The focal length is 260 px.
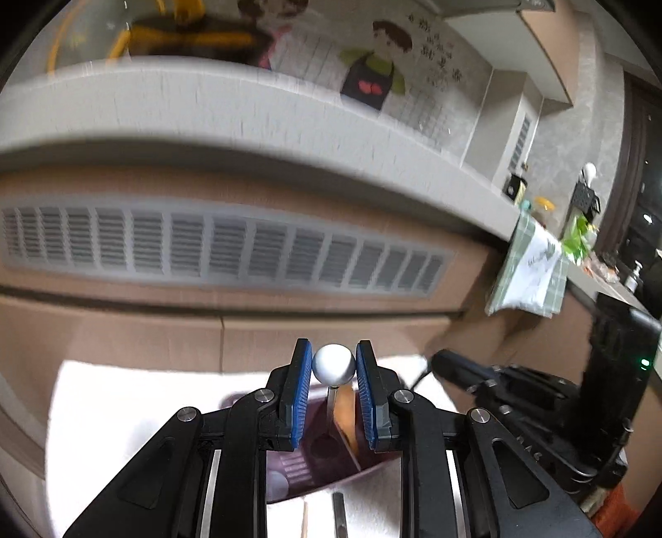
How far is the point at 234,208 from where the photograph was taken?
201 millimetres

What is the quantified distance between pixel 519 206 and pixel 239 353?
1.10 m

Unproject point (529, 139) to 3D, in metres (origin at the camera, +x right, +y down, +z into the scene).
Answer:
(0.867, -0.583, 0.760)

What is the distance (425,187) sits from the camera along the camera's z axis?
231mm

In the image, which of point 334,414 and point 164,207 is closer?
point 164,207

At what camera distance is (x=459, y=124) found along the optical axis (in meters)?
0.84

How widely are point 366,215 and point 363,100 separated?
664 mm

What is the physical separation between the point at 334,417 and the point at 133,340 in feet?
0.78

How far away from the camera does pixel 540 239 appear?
38.5 centimetres

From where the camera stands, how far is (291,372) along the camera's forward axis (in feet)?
0.30

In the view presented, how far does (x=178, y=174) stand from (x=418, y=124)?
35.39 inches

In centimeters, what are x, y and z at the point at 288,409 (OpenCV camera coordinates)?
(-1.4, 4.4, 7.1)

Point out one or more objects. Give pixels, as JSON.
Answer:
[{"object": "white cloth", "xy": [124, 414]}, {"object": "dark purple organizer tray", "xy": [326, 472]}]

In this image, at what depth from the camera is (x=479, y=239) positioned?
350 mm

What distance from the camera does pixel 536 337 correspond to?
1.973ft

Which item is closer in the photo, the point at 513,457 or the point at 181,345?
the point at 513,457

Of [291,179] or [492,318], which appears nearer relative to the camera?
[291,179]

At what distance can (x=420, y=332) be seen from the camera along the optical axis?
16.60 inches
